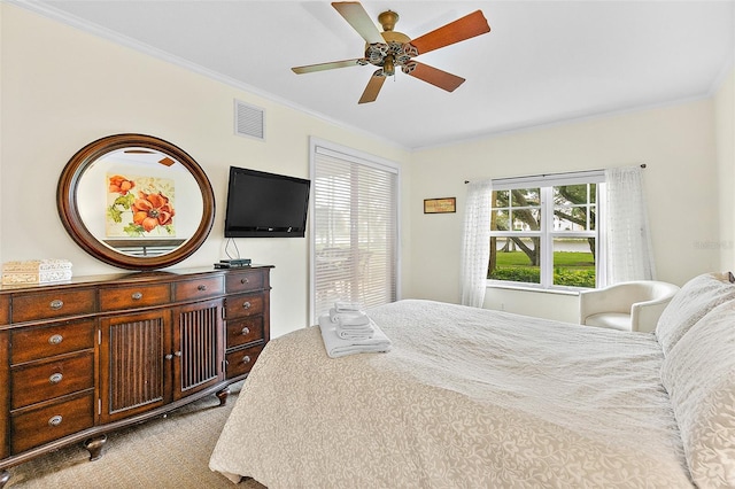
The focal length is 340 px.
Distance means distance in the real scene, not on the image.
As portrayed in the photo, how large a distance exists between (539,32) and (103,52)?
9.77ft

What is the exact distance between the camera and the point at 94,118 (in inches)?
92.4

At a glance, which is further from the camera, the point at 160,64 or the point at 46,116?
the point at 160,64

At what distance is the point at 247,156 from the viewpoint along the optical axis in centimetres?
323

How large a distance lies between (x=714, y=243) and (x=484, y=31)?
334 centimetres

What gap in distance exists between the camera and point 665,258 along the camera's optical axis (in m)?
3.55

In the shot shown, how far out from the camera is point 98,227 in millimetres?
2355

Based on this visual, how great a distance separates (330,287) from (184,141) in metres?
2.17

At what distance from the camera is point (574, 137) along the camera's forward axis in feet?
13.2

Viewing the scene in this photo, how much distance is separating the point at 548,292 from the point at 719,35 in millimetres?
2763

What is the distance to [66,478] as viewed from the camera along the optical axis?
6.06ft

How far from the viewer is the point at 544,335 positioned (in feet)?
6.82

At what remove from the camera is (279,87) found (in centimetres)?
321

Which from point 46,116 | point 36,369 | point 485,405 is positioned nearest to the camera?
point 485,405

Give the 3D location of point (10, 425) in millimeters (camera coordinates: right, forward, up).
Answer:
(-1791, 1724, -908)

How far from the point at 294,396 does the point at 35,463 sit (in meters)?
1.69

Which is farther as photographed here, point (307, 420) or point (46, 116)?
point (46, 116)

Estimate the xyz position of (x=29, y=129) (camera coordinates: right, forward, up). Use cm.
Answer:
(-206, 209, 70)

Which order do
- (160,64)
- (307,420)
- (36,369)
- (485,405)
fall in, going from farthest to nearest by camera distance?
1. (160,64)
2. (36,369)
3. (307,420)
4. (485,405)

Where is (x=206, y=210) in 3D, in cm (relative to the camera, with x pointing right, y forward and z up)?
(-135, 288, 28)

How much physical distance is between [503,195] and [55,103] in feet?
15.0

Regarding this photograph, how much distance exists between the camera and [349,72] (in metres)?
2.89

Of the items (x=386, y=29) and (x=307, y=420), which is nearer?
(x=307, y=420)
